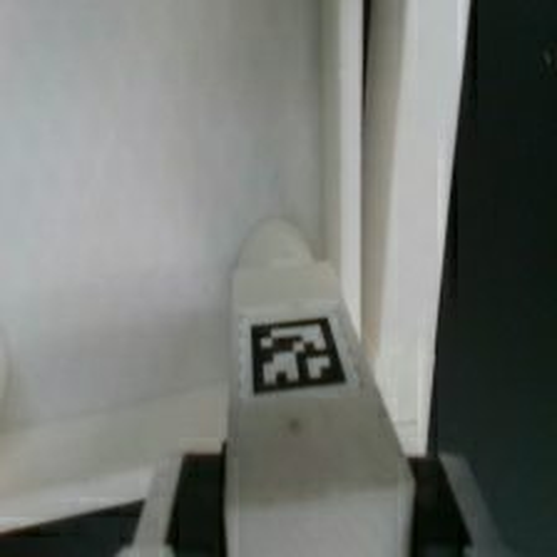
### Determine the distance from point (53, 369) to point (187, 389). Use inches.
2.0 in.

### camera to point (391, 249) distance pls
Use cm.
13.5 cm.

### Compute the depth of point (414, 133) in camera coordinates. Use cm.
12.8 cm.

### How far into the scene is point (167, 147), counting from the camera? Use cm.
14.1 cm.

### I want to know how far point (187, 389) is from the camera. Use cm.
15.9 cm.

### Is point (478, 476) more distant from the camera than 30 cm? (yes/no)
No.

